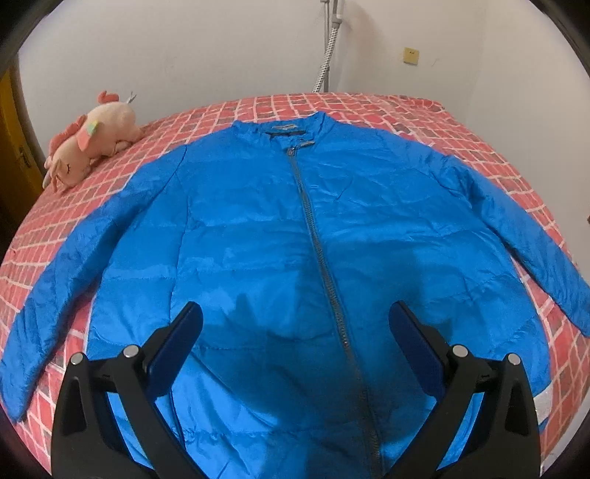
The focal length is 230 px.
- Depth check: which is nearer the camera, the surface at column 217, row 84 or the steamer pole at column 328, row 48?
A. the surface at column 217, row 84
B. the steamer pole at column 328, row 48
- B
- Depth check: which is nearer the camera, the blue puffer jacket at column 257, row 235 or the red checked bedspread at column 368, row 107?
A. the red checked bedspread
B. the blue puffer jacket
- B
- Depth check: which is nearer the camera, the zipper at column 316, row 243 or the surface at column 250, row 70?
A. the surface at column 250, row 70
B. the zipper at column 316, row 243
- B
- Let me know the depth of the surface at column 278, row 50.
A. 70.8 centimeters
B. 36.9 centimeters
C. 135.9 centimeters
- A
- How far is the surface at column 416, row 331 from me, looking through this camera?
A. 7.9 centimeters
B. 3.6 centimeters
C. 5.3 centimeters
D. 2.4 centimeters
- A
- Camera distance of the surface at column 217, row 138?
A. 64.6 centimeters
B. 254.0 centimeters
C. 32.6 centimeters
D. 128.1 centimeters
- C
